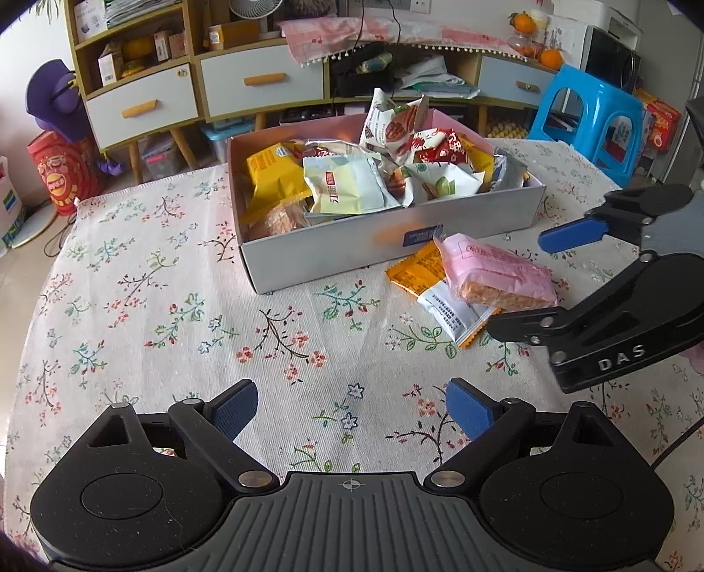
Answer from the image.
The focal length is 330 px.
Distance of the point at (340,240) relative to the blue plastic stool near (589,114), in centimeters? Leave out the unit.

108.5

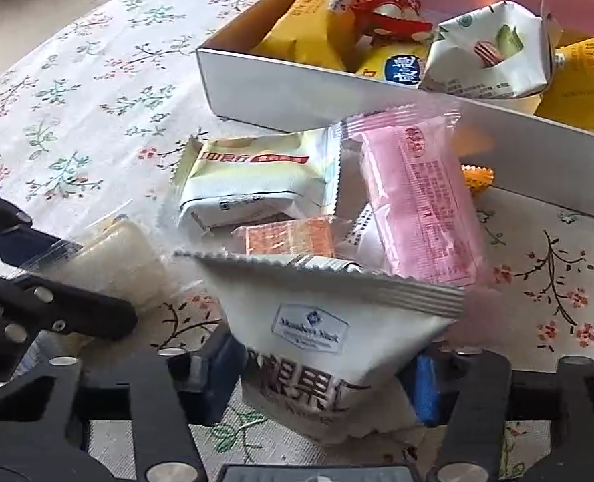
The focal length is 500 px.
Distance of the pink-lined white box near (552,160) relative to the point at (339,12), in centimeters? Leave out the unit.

16.1

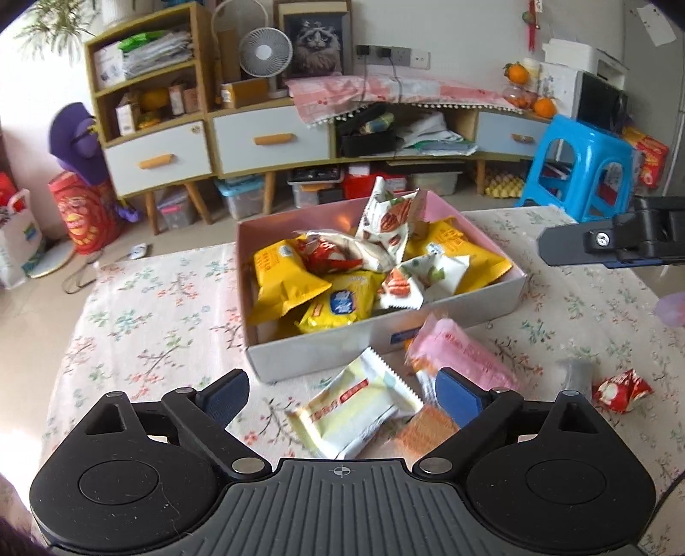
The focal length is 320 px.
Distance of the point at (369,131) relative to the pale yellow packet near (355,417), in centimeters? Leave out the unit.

95.3

